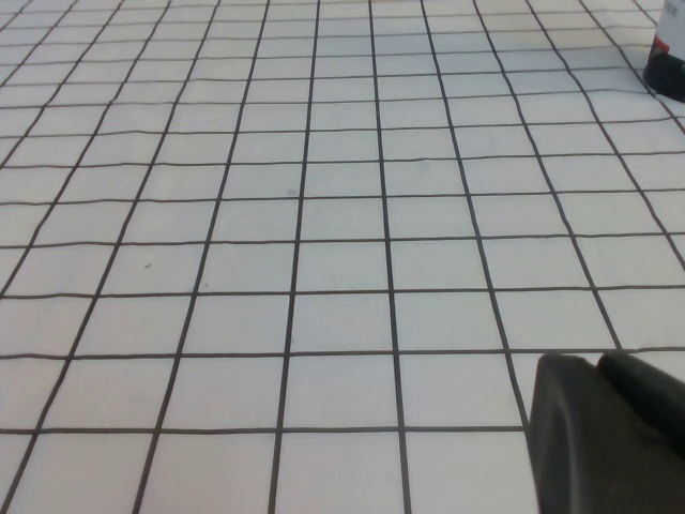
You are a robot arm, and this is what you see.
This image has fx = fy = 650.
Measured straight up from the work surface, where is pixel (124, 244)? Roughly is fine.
0 mm.
